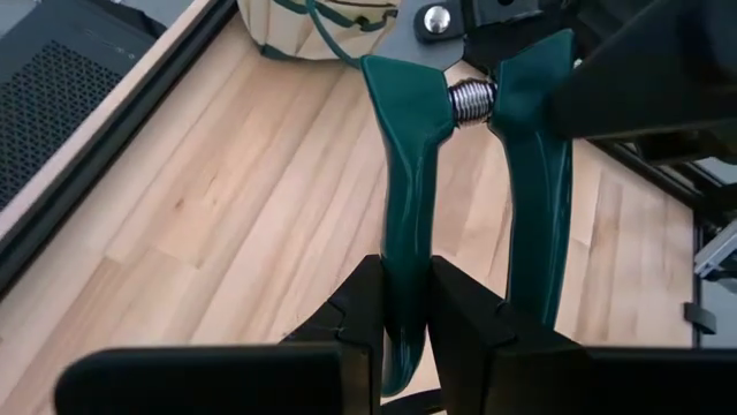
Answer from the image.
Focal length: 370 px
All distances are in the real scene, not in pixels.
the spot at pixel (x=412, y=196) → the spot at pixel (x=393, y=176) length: 0.007 metres
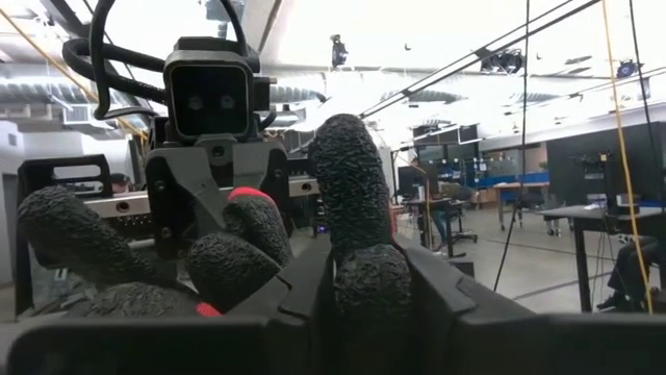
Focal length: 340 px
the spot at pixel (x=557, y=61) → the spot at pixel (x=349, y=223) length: 5.698 metres
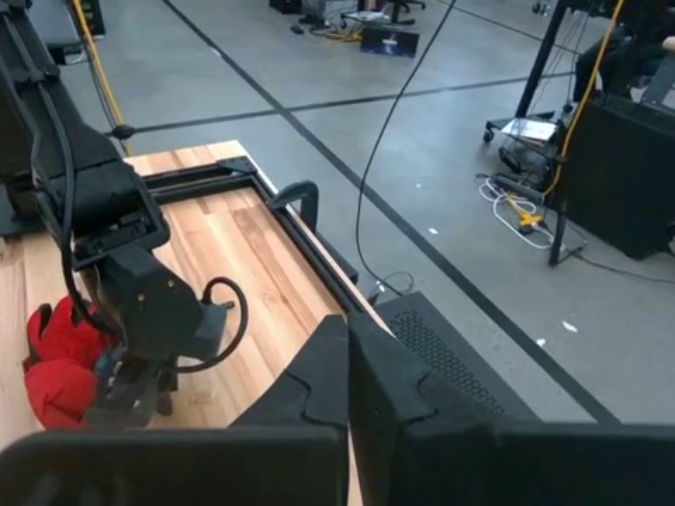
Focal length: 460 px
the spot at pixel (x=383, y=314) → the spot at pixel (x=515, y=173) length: 2.219 metres
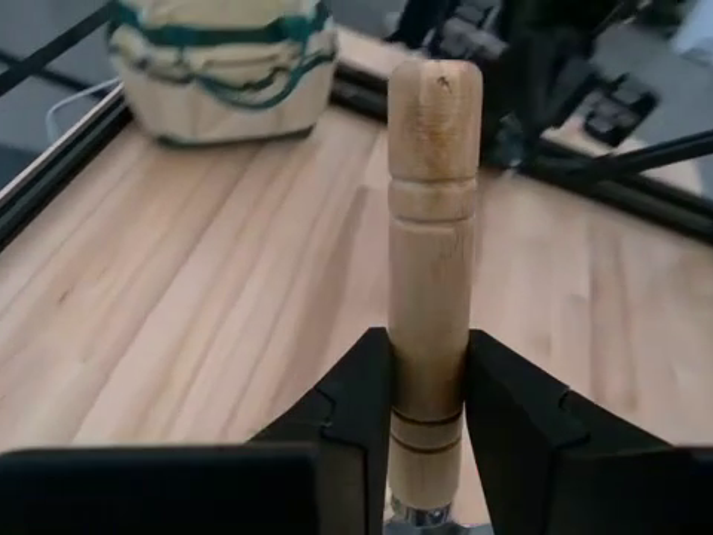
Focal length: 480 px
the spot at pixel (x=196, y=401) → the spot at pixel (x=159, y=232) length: 0.166 metres
